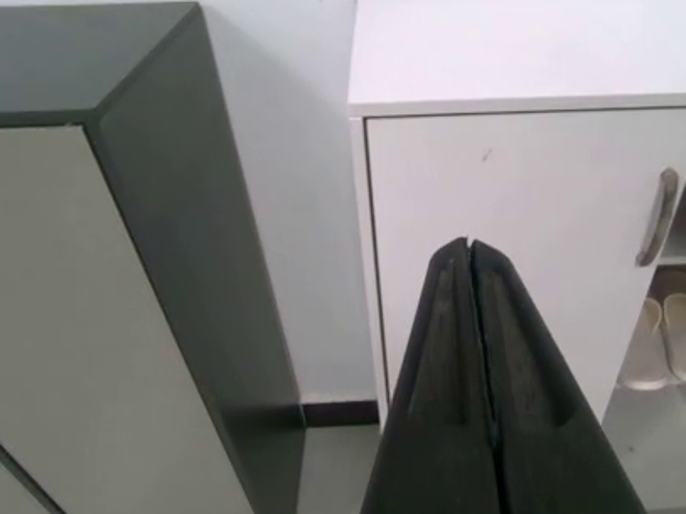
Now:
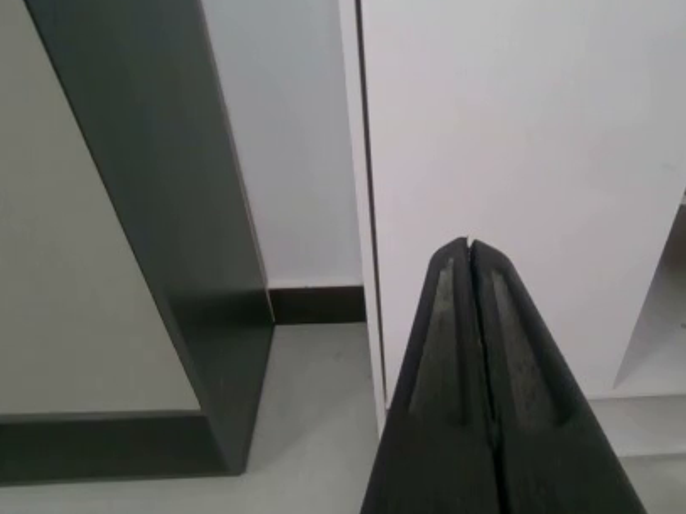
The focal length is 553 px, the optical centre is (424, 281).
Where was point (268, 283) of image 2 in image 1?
[301, 399]
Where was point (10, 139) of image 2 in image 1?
[151, 396]
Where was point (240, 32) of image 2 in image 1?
[285, 245]
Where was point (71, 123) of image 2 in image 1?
[192, 389]
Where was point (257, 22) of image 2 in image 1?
[298, 239]
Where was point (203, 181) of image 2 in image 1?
[260, 360]
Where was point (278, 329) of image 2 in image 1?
[309, 432]
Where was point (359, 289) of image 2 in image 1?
[374, 401]
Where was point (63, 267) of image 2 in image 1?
[174, 455]
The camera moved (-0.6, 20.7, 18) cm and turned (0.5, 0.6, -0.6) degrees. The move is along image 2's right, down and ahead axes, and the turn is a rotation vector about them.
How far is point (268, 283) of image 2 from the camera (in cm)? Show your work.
Match in image 1: (301, 399)
Lens distortion: small
Corrected for the turn = (301, 399) rotated by (-0.5, -0.6, 0.6) degrees = (293, 403)
Shift in y = 403 - 283 = 120 px
Pixels from centre = 403 - 281 = 122 px
Depth = (focal length * move down - pixels from centre * move ahead) / shift = (553 * 20.7 - 122 * 18) / 120 = (11447.1 - 2196) / 120 = 9251.1 / 120 = 77.1 cm
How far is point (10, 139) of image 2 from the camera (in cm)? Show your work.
Match in image 1: (151, 396)
Lens distortion: small
Corrected for the turn = (151, 396) rotated by (-0.5, -0.6, 0.6) degrees = (142, 399)
Shift in y = 399 - 139 = 260 px
Pixels from centre = 399 - 281 = 118 px
Depth = (focal length * move down - pixels from centre * move ahead) / shift = (553 * 20.7 - 118 * 18) / 260 = (11447.1 - 2124) / 260 = 9323.1 / 260 = 35.9 cm
